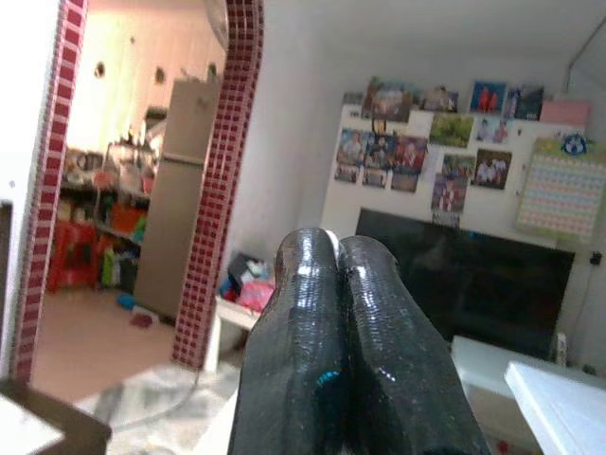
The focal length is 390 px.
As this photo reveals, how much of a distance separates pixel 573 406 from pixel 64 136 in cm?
145.5

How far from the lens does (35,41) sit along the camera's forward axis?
1018 millimetres

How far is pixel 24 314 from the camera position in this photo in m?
1.120

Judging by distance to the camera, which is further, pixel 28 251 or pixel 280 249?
pixel 28 251

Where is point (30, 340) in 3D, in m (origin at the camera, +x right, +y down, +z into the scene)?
(-0.830, 0.334, 1.162)

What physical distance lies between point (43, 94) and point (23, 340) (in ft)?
2.329

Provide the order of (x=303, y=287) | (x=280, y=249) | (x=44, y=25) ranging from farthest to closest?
1. (x=44, y=25)
2. (x=280, y=249)
3. (x=303, y=287)

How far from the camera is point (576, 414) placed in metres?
0.738

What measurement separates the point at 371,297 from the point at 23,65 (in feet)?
4.174

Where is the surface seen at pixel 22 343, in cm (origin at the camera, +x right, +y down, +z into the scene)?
(-83.5, 33.4, 113.6)

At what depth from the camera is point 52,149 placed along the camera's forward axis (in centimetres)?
112.7

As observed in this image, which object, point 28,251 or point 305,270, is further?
point 28,251

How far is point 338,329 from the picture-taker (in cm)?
6.4

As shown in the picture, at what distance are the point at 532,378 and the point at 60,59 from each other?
4.845ft

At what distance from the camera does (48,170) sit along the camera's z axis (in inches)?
44.27

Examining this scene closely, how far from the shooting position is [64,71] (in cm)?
111.6

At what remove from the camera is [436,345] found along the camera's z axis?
0.205 ft

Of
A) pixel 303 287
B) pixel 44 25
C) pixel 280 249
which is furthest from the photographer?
pixel 44 25

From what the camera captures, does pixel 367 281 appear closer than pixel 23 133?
Yes

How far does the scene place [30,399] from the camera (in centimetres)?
93.2

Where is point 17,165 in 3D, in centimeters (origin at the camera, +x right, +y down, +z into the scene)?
(-77.7, -17.2, 103.6)

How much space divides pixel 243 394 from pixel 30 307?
1.357 m
